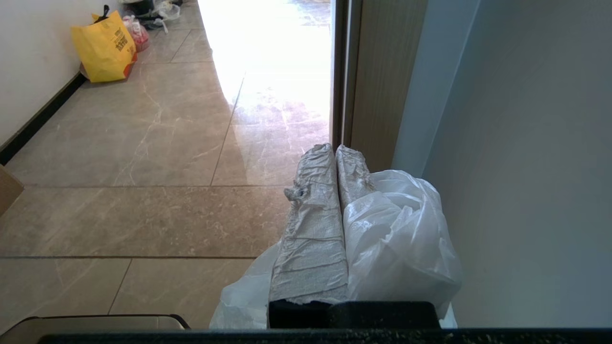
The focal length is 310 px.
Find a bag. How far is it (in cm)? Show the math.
Pixel: (105, 46)
Edge pixels: (80, 59), (132, 40)
Apparent size = sqrt((132 - 80)^2 + (59 - 40)^2) = 55 px
Real size: about 25.4 cm
Depth = focal length * real size / apparent size = 310 * 25.4 / 55 = 143.2 cm
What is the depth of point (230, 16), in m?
1.997
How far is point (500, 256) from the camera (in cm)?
33.7
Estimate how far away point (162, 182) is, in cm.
102.2
